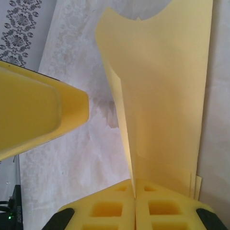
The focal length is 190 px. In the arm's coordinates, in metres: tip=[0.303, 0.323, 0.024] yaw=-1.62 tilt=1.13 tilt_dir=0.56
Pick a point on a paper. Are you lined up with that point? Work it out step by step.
Paper: pixel (164, 96)
Where the gripper would land if lowered vertically: (157, 188)
Offset right in the picture ≈ 0.014 m
Offset up in the picture ≈ 0.049 m
Picture right, in the arm's axes = (cos(yaw), sin(yaw)) = (cos(-1.62), sin(-1.62)) = (-0.049, -0.999)
Picture up, in the arm's axes = (-sin(yaw), cos(yaw)) = (0.999, -0.049)
Move = offset right * picture right + offset up * picture up = 0.014 * (-0.049, -0.999) + 0.049 * (0.999, -0.049) = (0.048, -0.016) m
New position = tip + move = (0.303, 0.323) + (0.048, -0.016) = (0.351, 0.307) m
Distance to move = sqrt(0.048^2 + (-0.016)^2) = 0.051 m
Lined up (within 0.02 m)? 0.051 >= 0.02, so no
